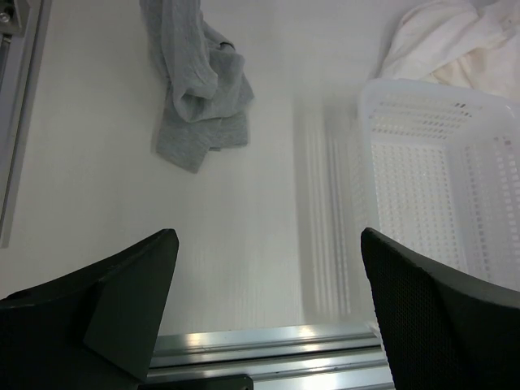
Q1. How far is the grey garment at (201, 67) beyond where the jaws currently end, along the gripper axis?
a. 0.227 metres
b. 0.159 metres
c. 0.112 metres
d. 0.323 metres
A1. a.

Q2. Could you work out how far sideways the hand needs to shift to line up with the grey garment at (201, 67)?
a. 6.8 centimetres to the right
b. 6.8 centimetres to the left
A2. b.

